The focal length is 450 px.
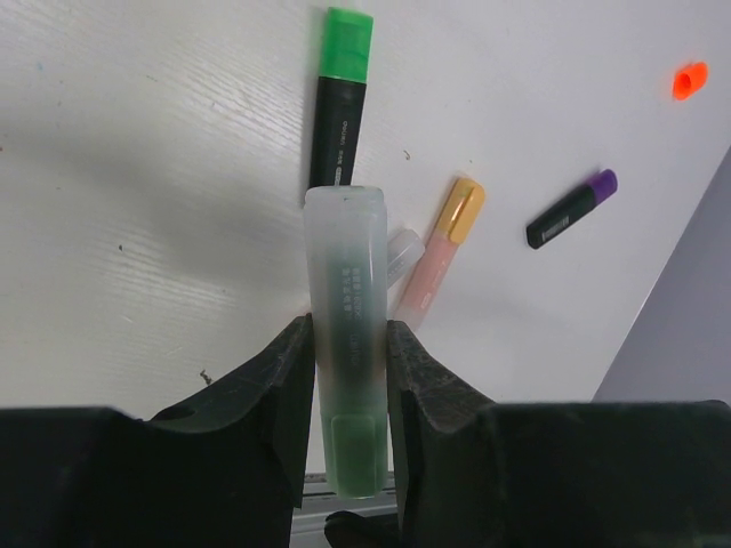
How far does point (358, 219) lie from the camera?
0.12 meters

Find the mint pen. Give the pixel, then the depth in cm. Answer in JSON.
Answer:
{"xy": [346, 251], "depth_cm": 12.6}

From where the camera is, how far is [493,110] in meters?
0.31

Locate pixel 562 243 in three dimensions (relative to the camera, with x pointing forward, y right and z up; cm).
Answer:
(41.7, 18.2, 3.4)

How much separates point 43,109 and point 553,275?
0.40m

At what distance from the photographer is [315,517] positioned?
0.36 m

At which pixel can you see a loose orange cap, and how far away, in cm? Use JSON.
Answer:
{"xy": [689, 80], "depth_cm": 42.1}

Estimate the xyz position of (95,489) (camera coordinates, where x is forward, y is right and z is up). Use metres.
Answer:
(0.036, -0.022, -0.017)

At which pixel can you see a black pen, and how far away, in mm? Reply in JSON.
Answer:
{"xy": [339, 126], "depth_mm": 235}

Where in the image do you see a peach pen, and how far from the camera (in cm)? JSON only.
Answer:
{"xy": [425, 280], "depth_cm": 31.7}

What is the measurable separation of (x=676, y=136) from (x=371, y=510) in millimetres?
486

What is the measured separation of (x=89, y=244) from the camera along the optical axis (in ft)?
0.67

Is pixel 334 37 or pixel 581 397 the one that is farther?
pixel 581 397

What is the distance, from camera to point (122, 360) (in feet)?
0.76

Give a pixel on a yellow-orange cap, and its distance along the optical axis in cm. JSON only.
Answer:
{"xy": [462, 211], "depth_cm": 30.6}

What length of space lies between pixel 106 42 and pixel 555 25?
0.29 m

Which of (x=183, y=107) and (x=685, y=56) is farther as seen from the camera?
(x=685, y=56)

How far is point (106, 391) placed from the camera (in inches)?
9.10

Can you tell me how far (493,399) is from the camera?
451 mm

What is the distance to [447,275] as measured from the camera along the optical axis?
13.54 inches

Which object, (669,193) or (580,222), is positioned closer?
(580,222)

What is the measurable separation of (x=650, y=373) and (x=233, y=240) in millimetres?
611
